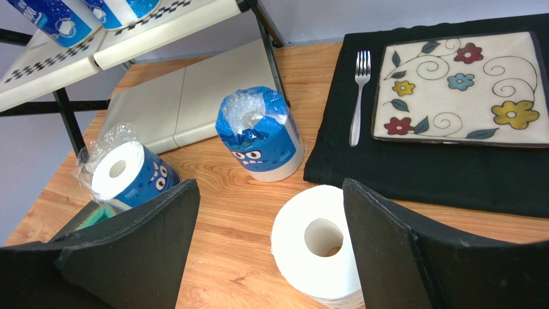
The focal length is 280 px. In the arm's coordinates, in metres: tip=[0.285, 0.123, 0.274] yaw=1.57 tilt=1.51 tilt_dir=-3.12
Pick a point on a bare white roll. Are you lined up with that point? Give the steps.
Bare white roll: pixel (309, 232)
Where the gripper would land if lowered straight down: (322, 257)
Offset right in the image ~ -0.012 m
Offset up in the image ~ 0.028 m
Image right, in the arm's axes = (cos(yaw), sin(yaw)) = (cos(1.57), sin(1.57)) = (0.001, 1.000)
Image up, in the arm's axes = (-sin(yaw), cos(yaw)) = (-1.000, 0.001)
Move = offset right * image right + offset up * image up = -0.012 * (0.001, 1.000) + 0.028 * (-1.000, 0.001) = (-0.028, -0.012) m
Target = tip + move = (0.285, 0.123) + (-0.028, -0.012) = (0.257, 0.111) m
Distance to move = sqrt((-0.028)**2 + (-0.012)**2) = 0.030 m
Lined up (within 0.02 m)? 0.030 >= 0.02, so no
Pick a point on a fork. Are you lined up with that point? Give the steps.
Fork: pixel (363, 72)
Where the gripper would land if lowered straight down: (322, 257)
Offset right in the image ~ 0.094 m
Offset up in the image ~ 0.340 m
Image right, in the arm's axes = (cos(yaw), sin(yaw)) = (cos(1.57), sin(1.57)) = (0.001, 1.000)
Image up, in the arm's axes = (-sin(yaw), cos(yaw)) = (-1.000, 0.001)
Move = offset right * image right + offset up * image up = 0.094 * (0.001, 1.000) + 0.340 * (-1.000, 0.001) = (-0.340, 0.094) m
Target = tip + move = (0.285, 0.123) + (-0.340, 0.094) = (-0.055, 0.217) m
Distance to move = sqrt((-0.340)**2 + 0.094**2) = 0.353 m
Lined up (within 0.02 m)? 0.353 >= 0.02, so no
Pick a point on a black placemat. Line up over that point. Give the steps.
Black placemat: pixel (489, 178)
Where the gripper would land if lowered straight down: (322, 257)
Offset right in the image ~ 0.199 m
Offset up in the image ~ 0.099 m
Image right, in the arm's axes = (cos(yaw), sin(yaw)) = (cos(1.57), sin(1.57)) = (0.001, 1.000)
Image up, in the arm's axes = (-sin(yaw), cos(yaw)) = (-1.000, 0.001)
Move = offset right * image right + offset up * image up = 0.199 * (0.001, 1.000) + 0.099 * (-1.000, 0.001) = (-0.099, 0.199) m
Target = tip + move = (0.285, 0.123) + (-0.099, 0.199) = (0.186, 0.322) m
Distance to move = sqrt((-0.099)**2 + 0.199**2) = 0.222 m
Lined up before moving (within 0.02 m)? 0.222 >= 0.02, so no
